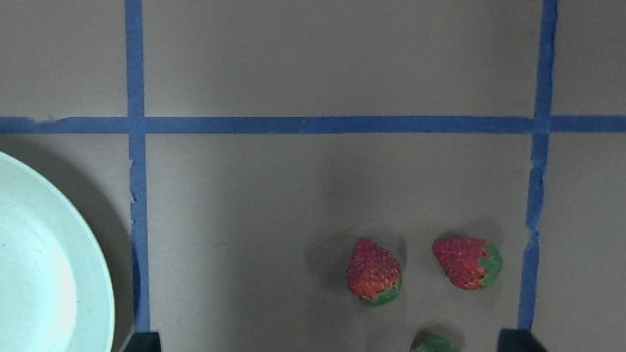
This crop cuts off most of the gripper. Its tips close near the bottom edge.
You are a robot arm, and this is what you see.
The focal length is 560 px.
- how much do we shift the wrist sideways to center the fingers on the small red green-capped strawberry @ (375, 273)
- 3.4 centimetres to the right
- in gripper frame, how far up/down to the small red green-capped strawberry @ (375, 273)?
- 2.6 centimetres down
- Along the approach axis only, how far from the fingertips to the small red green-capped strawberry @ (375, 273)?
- 15.3 centimetres
